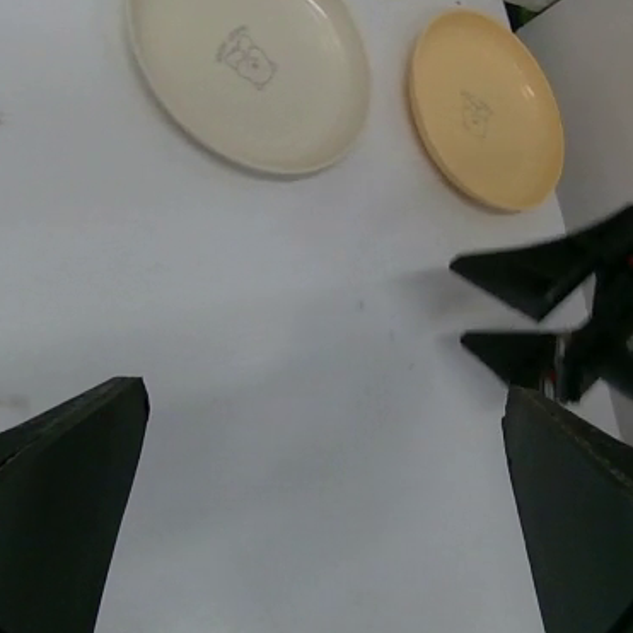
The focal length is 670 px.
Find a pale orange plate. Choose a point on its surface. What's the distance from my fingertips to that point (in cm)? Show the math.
Where the fingertips would meet: pixel (318, 397), depth: about 14.9 cm
Pale orange plate: pixel (485, 110), depth: about 66.1 cm
Forward = object depth - fingertip depth = 66.1 - 14.9 = 51.2 cm
Right of the fingertips: about 14.4 cm
Down from the fingertips: about -22.6 cm
Total distance = sqrt(forward^2 + right^2 + down^2) = sqrt(51.2^2 + 14.4^2 + (-22.6)^2) = 57.8 cm
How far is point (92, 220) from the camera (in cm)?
42.4
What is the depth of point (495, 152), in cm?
65.7
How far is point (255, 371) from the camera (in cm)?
46.8
